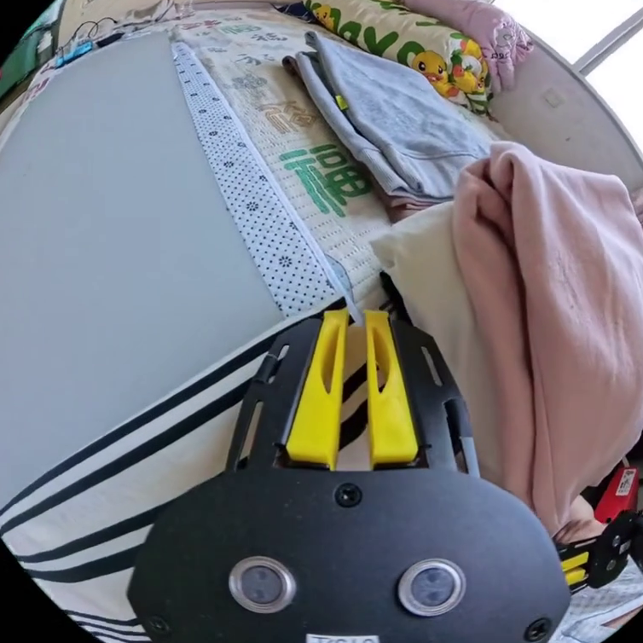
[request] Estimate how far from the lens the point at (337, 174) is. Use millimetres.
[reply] 281
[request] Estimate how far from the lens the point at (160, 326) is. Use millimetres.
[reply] 162
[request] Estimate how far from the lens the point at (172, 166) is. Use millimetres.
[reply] 207
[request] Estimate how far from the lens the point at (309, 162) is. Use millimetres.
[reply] 273
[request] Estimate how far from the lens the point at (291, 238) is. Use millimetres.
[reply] 227
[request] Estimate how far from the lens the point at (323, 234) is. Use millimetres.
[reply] 243
